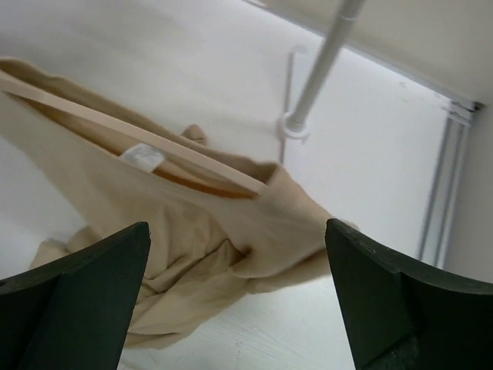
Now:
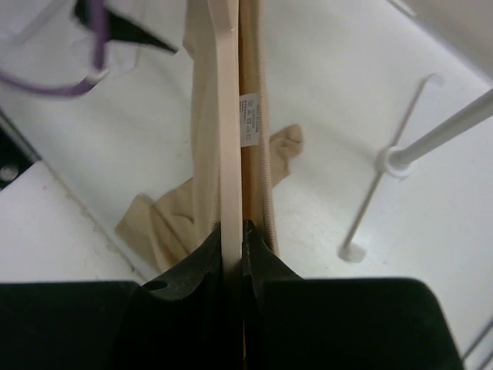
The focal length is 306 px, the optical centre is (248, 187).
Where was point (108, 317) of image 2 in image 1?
on the gripper
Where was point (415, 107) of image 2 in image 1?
[292, 76]
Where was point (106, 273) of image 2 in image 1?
hidden
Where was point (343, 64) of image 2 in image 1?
[217, 57]
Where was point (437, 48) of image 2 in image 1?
[292, 27]
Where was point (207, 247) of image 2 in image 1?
on the gripper
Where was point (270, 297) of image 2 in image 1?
on the gripper
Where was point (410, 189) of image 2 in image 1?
[314, 146]
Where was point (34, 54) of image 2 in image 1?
out of view
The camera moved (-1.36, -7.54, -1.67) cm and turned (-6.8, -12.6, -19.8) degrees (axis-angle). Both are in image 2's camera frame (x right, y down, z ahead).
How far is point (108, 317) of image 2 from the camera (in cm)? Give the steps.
Match in image 1: it moves with the camera, so can't triangulate
Estimated depth ≈ 3.2 cm
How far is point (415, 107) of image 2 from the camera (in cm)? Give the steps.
Match in image 1: (292, 76)
Lens distortion: small
With the camera's turn undone = (292, 76) rotated by (6.8, 12.6, 19.8) degrees = (415, 60)
Shift in y = 60 − 107 = -47 px
Pixels from centre = 60 − 187 = -127 px
Depth = (focal length × move down − pixels from centre × move ahead) / shift = (306 × (-7.54) − (-127) × (-1.67)) / (-47) = (-2307.24 − 212.09) / (-47) = -2519.33 / (-47) = 53.6 cm
